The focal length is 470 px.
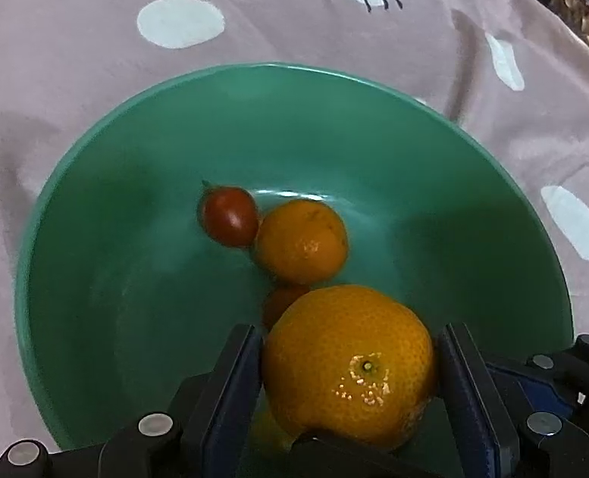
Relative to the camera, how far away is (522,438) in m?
0.071

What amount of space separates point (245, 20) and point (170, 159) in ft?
0.603

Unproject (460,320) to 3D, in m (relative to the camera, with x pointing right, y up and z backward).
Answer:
(0.083, -0.042, -0.224)

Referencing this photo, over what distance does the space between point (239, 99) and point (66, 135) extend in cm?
11.8

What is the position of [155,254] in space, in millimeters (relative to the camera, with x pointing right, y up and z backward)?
(-68, -8, -221)

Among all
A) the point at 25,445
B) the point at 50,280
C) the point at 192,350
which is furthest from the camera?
the point at 192,350

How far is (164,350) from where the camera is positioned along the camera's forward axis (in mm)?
201

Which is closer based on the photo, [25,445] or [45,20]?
[25,445]

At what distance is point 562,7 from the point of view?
17.30 inches

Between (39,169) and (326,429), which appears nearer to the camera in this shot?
(326,429)

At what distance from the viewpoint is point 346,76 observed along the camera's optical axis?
21.0 centimetres

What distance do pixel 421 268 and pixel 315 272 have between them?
0.210ft

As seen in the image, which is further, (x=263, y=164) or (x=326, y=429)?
(x=263, y=164)

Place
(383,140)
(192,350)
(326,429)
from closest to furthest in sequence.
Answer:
(326,429) → (192,350) → (383,140)

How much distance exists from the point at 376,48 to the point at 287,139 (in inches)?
7.38

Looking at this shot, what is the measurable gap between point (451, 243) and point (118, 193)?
16.2cm

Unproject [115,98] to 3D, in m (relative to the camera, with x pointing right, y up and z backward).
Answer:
(-0.116, 0.087, -0.273)

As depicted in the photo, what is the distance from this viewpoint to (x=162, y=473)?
0.236 feet

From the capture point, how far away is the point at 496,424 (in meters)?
0.074

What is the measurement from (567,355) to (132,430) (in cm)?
12.4

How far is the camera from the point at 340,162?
0.788 ft

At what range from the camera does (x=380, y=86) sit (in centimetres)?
21.1

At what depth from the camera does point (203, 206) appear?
23.0 centimetres
